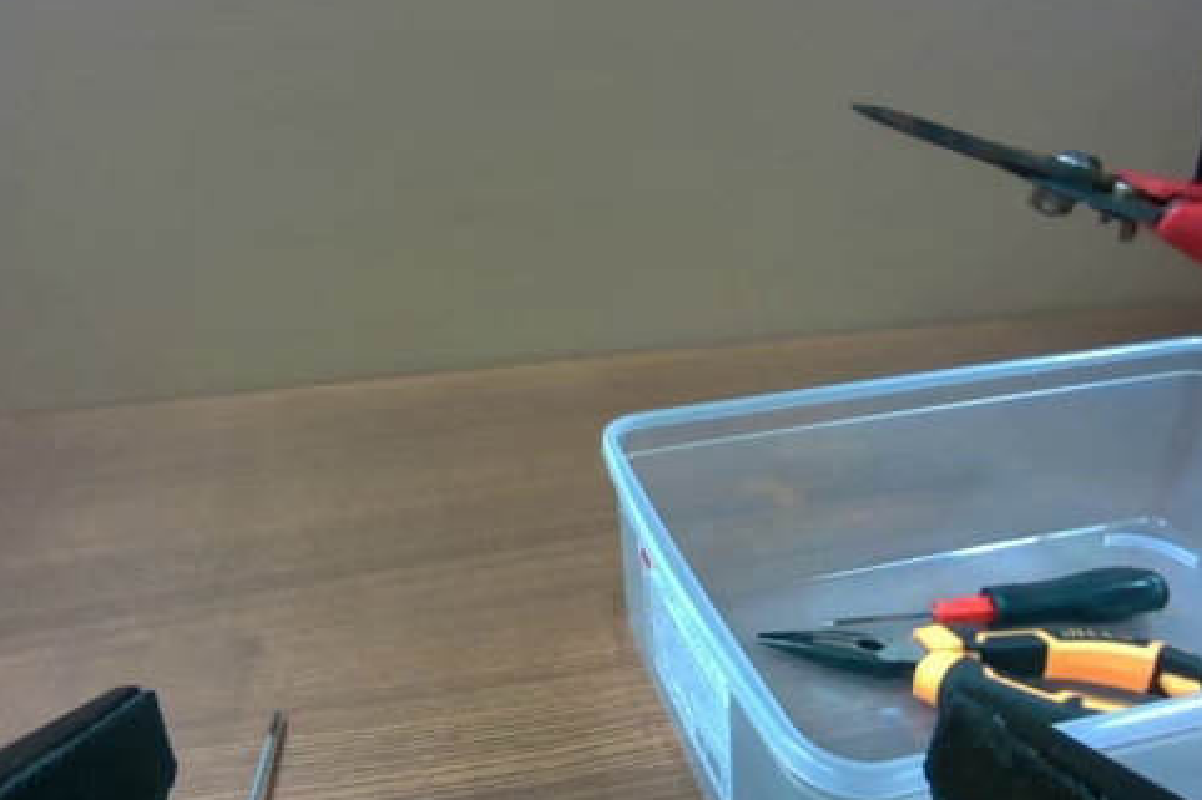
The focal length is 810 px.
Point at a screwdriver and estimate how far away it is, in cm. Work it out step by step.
Pixel: (1098, 596)
Edges: (831, 625), (1166, 588)
Size in the image = sqrt((1166 - 831)**2 + (625 - 588)**2) = 337 px
True size ~ 13.9 cm
Distance from the camera = focal length * true size / size in the image = 810 * 13.9 / 337 = 33.4 cm
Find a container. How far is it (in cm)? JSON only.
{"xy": [829, 502], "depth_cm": 36.9}
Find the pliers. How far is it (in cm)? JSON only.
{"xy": [943, 654], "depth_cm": 31.3}
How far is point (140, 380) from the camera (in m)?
0.59
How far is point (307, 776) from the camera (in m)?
0.30
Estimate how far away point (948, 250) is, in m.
0.65
